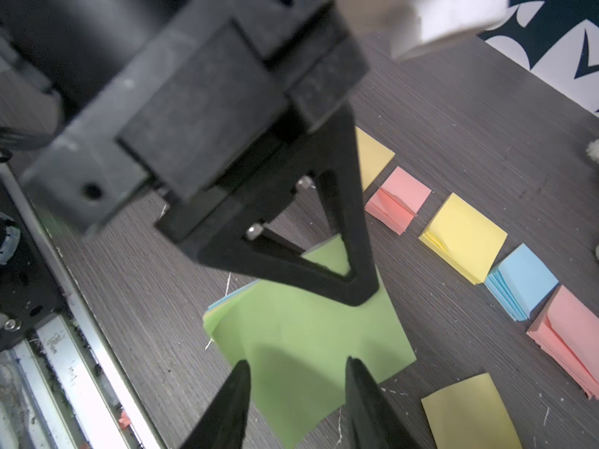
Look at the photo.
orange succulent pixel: Orange succulent not found
measured depth of point (563,324): 25.4 centimetres
depth to point (78,212): 4.8 centimetres
the green top page at (307,338) distance to camera: 11.2 centimetres
